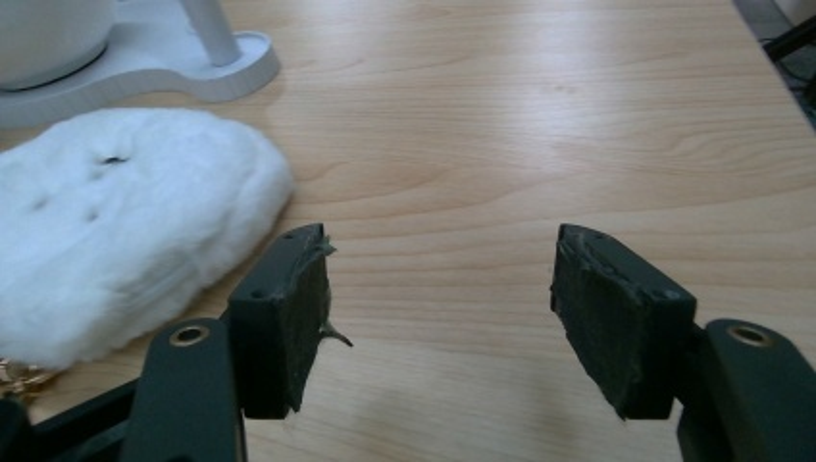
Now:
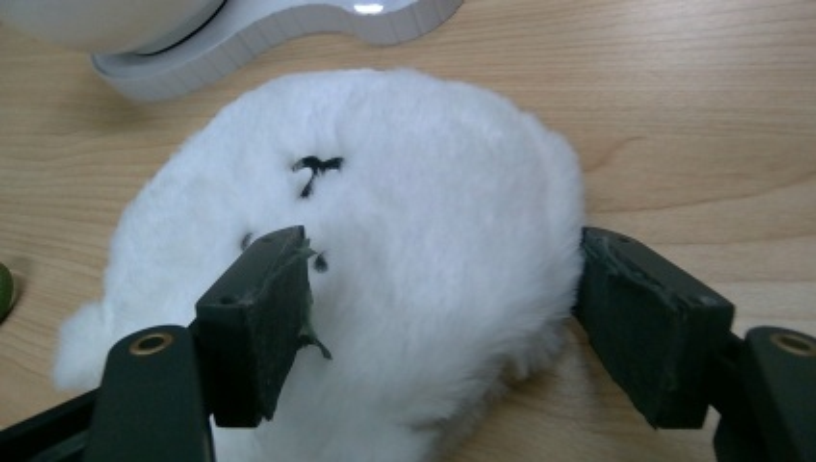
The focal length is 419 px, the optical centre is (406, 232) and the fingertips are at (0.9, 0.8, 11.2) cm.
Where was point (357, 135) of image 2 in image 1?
[144, 142]
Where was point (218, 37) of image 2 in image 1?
[79, 83]
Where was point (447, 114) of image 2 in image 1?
[204, 131]
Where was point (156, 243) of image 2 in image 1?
out of view
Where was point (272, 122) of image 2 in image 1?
[90, 133]
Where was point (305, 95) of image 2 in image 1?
[120, 119]
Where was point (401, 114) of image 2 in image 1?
[175, 129]
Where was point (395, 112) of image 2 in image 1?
[172, 128]
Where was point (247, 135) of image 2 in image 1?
[67, 140]
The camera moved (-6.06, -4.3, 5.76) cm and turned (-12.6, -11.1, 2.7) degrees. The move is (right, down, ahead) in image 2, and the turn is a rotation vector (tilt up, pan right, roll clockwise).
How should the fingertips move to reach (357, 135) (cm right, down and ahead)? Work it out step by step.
Match in image 1: (144, 142)
Lens distortion: small
Corrected for the turn = (144, 142) rotated by (12.6, 11.1, -2.7) degrees = (227, 64)
Parallax in x = 227 − 357 = -130 px
Pixels from centre = 227 − 406 = -179 px
Depth = (focal length × move right − pixels from centre × move ahead) ÷ parallax = (419 × (-6.06) − (-179) × 5.76) ÷ (-130) = (-2539.14 − (-1031.04)) ÷ (-130) = -1508.1 ÷ (-130) = 11.6 cm
Right of the camera = (x − centre x) × depth ÷ focal length = (357 − 406) × 11.6 ÷ 419 = -1.4 cm
Down from the camera = (y − centre y) × depth ÷ focal length = (135 − 232) × 11.6 ÷ 419 = -2.7 cm
From the fingertips = (right, down, depth) − fingertips = (-1.4, -2.7, 11.6) − (0.9, 0.8, 11.2) = (-2.3, -3.5, 0.4) cm
If I closed now, would that point be between the fingertips? no
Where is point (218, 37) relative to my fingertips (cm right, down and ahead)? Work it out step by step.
Match in image 1: (79, 83)
Lens distortion: small
Corrected for the turn = (79, 83) rotated by (12.6, 11.1, -2.7) degrees = (162, 10)
Parallax in x = 162 − 218 = -56 px
Pixels from centre = 162 − 406 = -244 px
Depth = (focal length × move right − pixels from centre × move ahead) ÷ parallax = (419 × (-6.06) − (-244) × 5.76) ÷ (-56) = (-2539.14 − (-1405.44)) ÷ (-56) = -1133.7 ÷ (-56) = 20.2 cm
Right of the camera = (x − centre x) × depth ÷ focal length = (218 − 406) × 20.2 ÷ 419 = -9.1 cm
Down from the camera = (y − centre y) × depth ÷ focal length = (37 − 232) × 20.2 ÷ 419 = -9.4 cm
From the fingertips = (right, down, depth) − fingertips = (-9.1, -9.4, 20.2) − (0.9, 0.8, 11.2) = (-10.0, -10.2, 9.0) cm
If I closed now, would that point be between the fingertips? no
